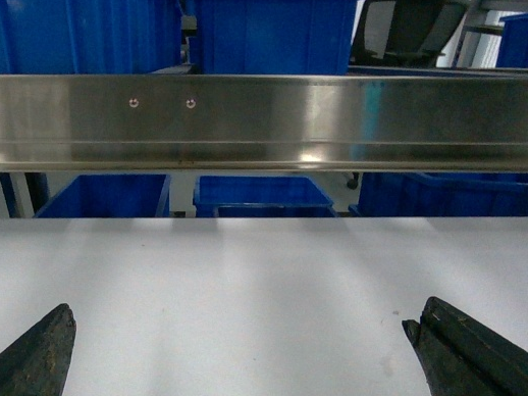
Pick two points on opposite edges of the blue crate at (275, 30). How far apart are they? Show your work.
True span ≈ 31.1 cm
Opposite edges: (198, 30), (351, 30)
Span in pixels = 351 - 198 = 153 px
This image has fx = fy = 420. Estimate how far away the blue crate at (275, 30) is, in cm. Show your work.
Distance from the camera = focal length * true span / span in pixels = 420 * 31.1 / 153 = 85.4 cm
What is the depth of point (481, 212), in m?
0.801
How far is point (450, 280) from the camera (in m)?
0.432
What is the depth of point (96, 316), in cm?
37.5
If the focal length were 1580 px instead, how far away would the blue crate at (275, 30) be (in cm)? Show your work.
Distance from the camera = focal length * true span / span in pixels = 1580 * 31.1 / 153 = 321.2 cm
